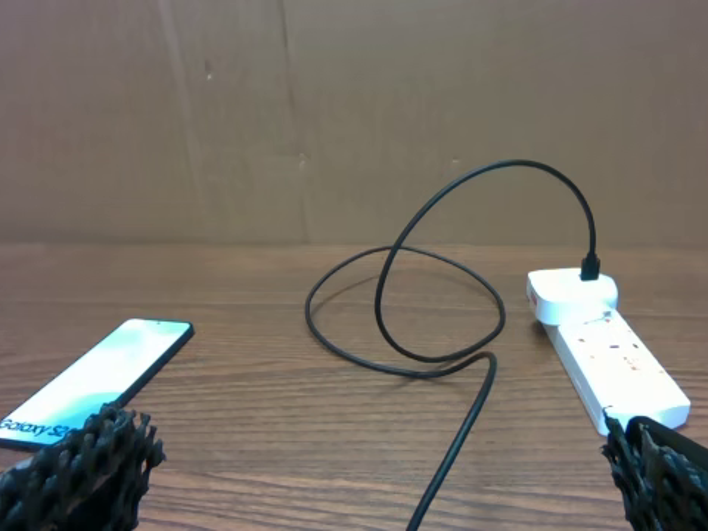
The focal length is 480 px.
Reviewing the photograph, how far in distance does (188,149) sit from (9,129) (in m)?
0.25

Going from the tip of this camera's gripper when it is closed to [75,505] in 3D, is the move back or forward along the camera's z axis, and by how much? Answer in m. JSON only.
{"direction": "back", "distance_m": 0.019}

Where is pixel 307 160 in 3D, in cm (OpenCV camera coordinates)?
(-5.7, -13.3, 60.8)

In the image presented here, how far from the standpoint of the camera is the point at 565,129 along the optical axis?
21.09 inches

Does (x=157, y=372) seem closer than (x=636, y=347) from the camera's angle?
No

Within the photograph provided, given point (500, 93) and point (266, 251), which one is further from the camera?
point (266, 251)

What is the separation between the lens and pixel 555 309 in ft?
1.27

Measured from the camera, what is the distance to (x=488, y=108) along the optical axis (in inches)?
21.31

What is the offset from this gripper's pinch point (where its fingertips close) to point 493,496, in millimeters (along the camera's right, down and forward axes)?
(77, 104, 186)

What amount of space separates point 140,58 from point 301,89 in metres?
0.20

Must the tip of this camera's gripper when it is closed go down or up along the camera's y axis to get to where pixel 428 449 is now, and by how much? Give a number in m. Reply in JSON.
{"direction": "down", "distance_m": 0.089}

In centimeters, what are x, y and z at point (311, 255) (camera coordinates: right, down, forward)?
(-5.3, -1.2, 62.0)

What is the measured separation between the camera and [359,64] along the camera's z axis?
546 millimetres

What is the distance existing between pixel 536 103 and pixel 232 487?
19.09 inches

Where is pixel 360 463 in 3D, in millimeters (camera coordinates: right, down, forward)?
(5, 129, 313)

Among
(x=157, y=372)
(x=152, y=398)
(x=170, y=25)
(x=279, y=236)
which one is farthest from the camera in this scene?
(x=279, y=236)

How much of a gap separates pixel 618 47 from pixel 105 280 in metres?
0.64

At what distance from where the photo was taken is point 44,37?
0.60m

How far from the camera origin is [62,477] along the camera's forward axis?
0.07 m

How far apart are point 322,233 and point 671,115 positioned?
1.448 ft

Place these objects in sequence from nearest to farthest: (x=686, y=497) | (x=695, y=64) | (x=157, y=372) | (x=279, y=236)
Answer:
1. (x=686, y=497)
2. (x=157, y=372)
3. (x=695, y=64)
4. (x=279, y=236)

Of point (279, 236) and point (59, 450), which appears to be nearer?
point (59, 450)

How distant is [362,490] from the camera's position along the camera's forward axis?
29.4 cm

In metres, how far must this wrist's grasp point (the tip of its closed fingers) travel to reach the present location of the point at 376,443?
0.25

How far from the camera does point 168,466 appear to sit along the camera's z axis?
32.7 centimetres

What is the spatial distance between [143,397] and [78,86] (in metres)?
0.44

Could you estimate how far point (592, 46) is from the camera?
494mm
